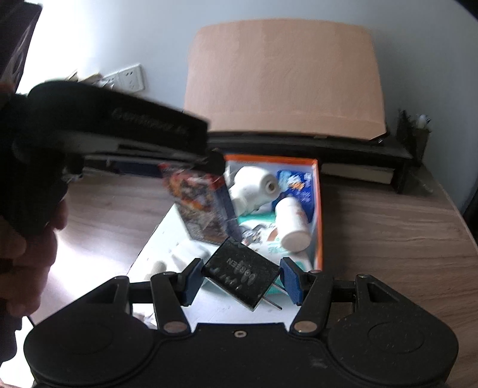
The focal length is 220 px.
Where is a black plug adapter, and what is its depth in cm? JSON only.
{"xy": [242, 275], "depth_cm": 12.9}
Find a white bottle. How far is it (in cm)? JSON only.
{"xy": [291, 227], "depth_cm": 21.7}
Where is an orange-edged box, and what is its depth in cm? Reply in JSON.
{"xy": [319, 209], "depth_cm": 25.9}
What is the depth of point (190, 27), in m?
0.419
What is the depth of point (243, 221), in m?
0.276
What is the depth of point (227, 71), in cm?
38.6
